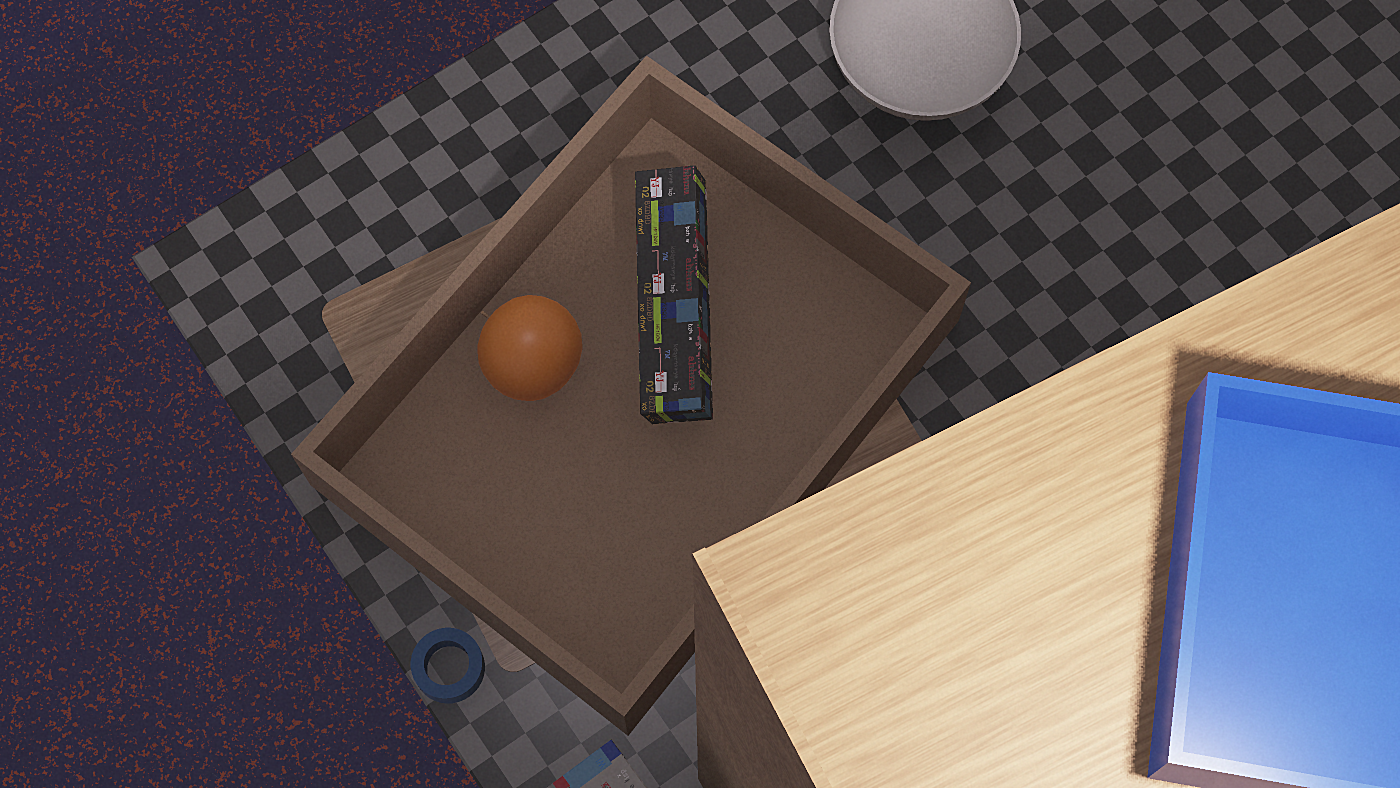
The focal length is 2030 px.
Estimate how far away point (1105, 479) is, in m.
0.86
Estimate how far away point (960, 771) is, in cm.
82.1
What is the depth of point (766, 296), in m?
1.54
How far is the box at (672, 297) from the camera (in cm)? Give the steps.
Physical size ≈ 19.0 cm
Edge pixels: (669, 168), (676, 421)
Apparent size = √((676 - 669)² + (421 - 168)²) = 253 px
Depth = focal length × physical size / apparent size = 2030 × 19.0 / 253 = 152.5 cm
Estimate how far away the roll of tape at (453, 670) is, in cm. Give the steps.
Physical size ≈ 5.3 cm
Edge pixels: (421, 639), (474, 691)
Apparent size = √((474 - 421)² + (691 - 639)²) = 74 px
Depth = focal length × physical size / apparent size = 2030 × 5.3 / 74 = 145.4 cm
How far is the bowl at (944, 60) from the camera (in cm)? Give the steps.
Physical size ≈ 13.9 cm
Edge pixels: (836, 60), (1015, 60)
Apparent size = 1015 - 836 = 179 px
Depth = focal length × physical size / apparent size = 2030 × 13.9 / 179 = 157.6 cm
